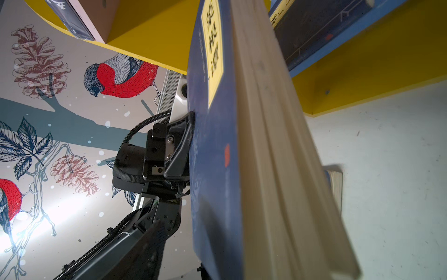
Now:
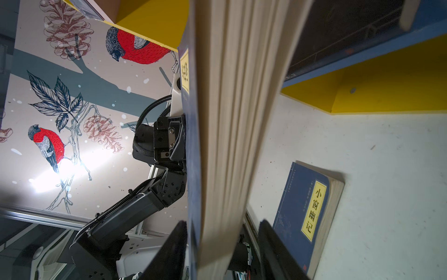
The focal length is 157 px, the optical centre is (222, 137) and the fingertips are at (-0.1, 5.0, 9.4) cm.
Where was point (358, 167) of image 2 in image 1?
[350, 155]
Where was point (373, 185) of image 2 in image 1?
[369, 166]
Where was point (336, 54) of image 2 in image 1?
[318, 43]
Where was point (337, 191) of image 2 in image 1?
[338, 181]
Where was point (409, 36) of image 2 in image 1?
[376, 11]
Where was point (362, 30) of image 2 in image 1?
[336, 17]
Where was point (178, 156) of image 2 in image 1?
[176, 170]
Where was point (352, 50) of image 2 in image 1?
[331, 35]
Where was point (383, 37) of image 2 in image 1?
[355, 16]
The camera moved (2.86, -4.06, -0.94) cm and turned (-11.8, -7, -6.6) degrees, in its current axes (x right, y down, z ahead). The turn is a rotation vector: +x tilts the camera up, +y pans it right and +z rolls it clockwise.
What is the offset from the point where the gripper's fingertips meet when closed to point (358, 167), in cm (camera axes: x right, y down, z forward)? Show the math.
Same point in image 1: (350, 155)
Lens distortion: small
With the camera's turn undone = (350, 155) rotated by (11.8, 7, 6.6) degrees = (382, 140)
Disparity in y = 140 - 167 = -27 px
Pixels from centre = 140 - 137 = 3 px
Depth = (focal length * move down - pixels from centre * move ahead) / disparity = (157 * (-4.06) - 3 * (-0.94)) / (-27) = (-637.42 - (-2.82)) / (-27) = -634.6 / (-27) = 23.5 cm
Right of the camera ~ 20.3 cm
Down from the camera ~ 4.2 cm
From the fingertips = (right, down, depth) - fingertips = (20.3, 4.2, 23.5) - (-0.1, 5.0, 9.4) = (20.4, -0.8, 14.1) cm
Between the fingers? no
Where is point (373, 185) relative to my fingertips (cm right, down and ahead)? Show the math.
Same point in image 1: (369, 166)
Lens distortion: small
With the camera's turn undone = (369, 166) rotated by (11.8, 7, 6.6) degrees = (401, 155)
Disparity in y = 155 - 185 = -30 px
Pixels from centre = 155 - 137 = 18 px
Depth = (focal length * move down - pixels from centre * move ahead) / disparity = (157 * (-4.06) - 18 * (-0.94)) / (-30) = (-637.42 - (-16.92)) / (-30) = -620.5 / (-30) = 20.7 cm
Right of the camera ~ 19.8 cm
Down from the camera ~ 5.9 cm
From the fingertips = (right, down, depth) - fingertips = (19.8, 5.9, 20.7) - (-0.1, 5.0, 9.4) = (19.9, 0.9, 11.3) cm
Between the fingers? no
